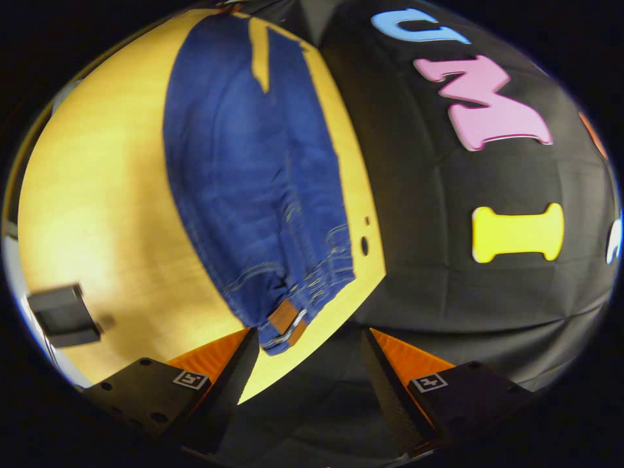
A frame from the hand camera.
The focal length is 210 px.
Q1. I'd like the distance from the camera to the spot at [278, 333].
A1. 10in

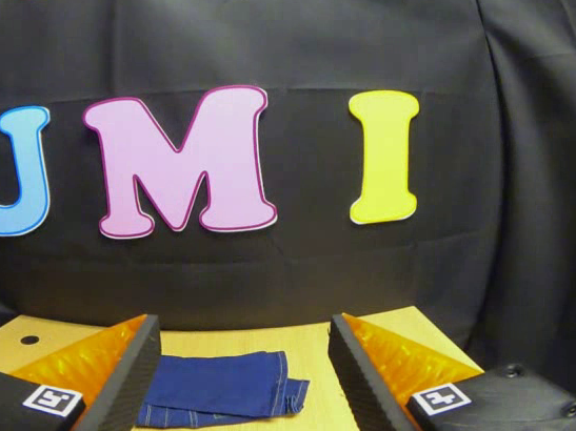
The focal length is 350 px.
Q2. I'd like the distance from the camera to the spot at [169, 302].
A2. 27in

